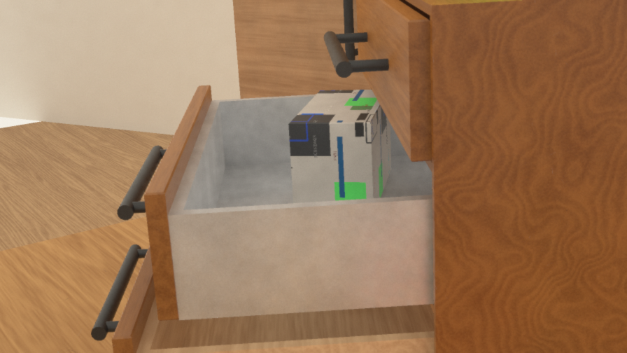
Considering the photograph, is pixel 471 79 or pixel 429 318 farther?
pixel 429 318

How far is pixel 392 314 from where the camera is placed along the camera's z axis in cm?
69.0

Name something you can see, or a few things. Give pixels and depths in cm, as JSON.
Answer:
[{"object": "box", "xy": [340, 148], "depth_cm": 64.5}]

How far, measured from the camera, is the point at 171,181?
508 millimetres

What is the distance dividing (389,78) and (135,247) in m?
0.303

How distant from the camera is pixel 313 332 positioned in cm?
66.8

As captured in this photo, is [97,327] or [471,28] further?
[97,327]

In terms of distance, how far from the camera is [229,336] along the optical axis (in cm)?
66.9

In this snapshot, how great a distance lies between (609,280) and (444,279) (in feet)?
0.320

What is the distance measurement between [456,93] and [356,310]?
28.7 centimetres

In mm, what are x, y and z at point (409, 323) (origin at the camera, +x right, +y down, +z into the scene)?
(76, 117, 673)

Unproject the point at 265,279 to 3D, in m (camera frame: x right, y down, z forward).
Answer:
(-0.028, 0.060, 0.502)

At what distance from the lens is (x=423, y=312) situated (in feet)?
2.270

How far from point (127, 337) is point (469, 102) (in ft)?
0.795

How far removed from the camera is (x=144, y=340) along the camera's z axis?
533 millimetres

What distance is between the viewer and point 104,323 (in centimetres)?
60.5

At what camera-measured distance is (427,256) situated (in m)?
0.501

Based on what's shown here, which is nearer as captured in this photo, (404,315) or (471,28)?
(471,28)
